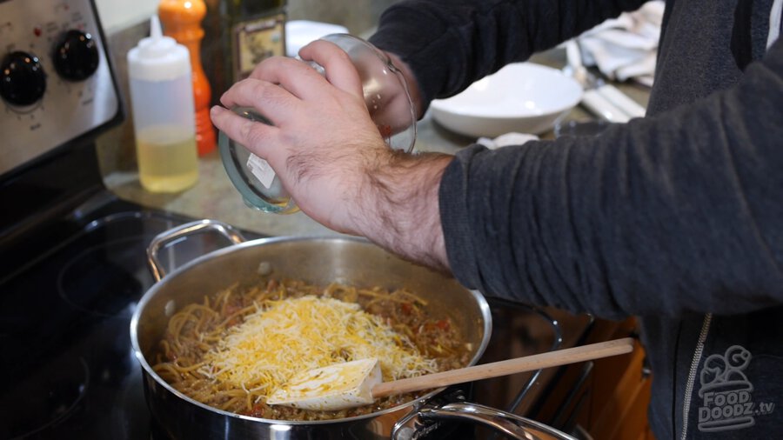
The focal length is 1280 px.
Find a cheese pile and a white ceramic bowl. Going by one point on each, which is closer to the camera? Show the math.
Cheese pile: pixel (308, 344), depth ≈ 108.7 cm
White ceramic bowl: pixel (509, 103), depth ≈ 171.0 cm
Compare the depths: 108.7 < 171.0
Closer to the camera: cheese pile
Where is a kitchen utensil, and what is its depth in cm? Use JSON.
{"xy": [371, 384], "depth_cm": 100.3}
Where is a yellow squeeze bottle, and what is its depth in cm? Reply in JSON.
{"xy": [163, 113], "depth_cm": 139.1}
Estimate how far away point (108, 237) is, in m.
1.330
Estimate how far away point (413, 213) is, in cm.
85.5
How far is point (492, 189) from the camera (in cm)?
81.8
